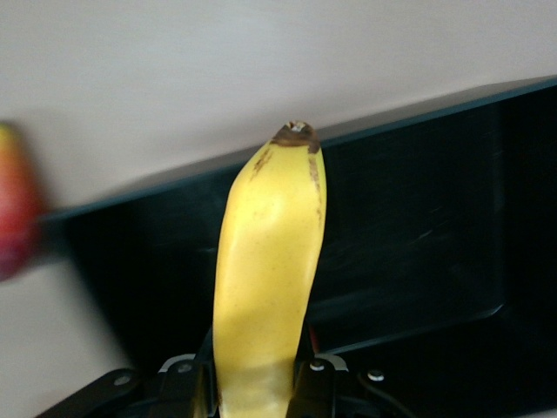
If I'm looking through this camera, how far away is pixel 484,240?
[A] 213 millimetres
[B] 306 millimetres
[B] 306 millimetres
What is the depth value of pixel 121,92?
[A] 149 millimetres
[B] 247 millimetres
[B] 247 millimetres
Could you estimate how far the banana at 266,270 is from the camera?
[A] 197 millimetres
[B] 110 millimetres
[B] 110 millimetres
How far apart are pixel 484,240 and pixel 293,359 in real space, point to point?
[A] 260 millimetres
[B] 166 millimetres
[A] 260 millimetres
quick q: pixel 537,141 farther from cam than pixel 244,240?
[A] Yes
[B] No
[A] Yes
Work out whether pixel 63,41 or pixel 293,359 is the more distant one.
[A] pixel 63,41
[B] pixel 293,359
[A] pixel 63,41
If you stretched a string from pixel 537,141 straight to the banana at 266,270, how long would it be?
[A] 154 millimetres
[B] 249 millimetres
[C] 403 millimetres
[B] 249 millimetres
